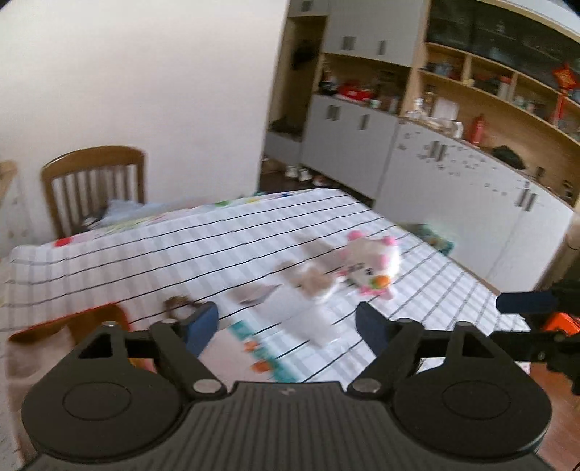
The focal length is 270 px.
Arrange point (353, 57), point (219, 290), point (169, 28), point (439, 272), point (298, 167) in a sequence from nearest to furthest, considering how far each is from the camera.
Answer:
point (219, 290), point (439, 272), point (169, 28), point (353, 57), point (298, 167)

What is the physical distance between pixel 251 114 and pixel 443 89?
5.789ft

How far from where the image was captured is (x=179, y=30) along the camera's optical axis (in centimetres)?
81.5

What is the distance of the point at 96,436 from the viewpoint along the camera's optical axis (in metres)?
0.034

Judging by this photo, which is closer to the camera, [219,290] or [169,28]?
[219,290]

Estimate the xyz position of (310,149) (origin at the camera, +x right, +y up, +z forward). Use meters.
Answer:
(0.241, 0.975, 2.766)

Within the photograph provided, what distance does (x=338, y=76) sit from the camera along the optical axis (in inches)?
97.65

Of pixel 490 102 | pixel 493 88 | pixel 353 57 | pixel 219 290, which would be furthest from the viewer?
pixel 353 57

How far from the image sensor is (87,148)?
0.836 metres

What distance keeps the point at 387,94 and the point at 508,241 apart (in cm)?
169.6

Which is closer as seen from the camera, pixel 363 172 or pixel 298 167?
pixel 363 172

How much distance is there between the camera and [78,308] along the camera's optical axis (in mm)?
312

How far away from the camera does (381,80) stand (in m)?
2.218

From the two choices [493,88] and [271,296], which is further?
[493,88]

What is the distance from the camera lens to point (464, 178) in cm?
172.2

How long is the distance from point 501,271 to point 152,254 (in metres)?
2.301

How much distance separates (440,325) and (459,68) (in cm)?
227.2

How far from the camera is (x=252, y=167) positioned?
1.524 meters

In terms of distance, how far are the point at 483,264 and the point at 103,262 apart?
2348 mm

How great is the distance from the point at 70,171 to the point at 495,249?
8.641ft

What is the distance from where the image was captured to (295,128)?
2932 mm

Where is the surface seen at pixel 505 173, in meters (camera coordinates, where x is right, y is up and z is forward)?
(1.589, 0.502, 1.464)

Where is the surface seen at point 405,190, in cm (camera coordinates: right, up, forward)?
(100.1, 44.0, 213.3)
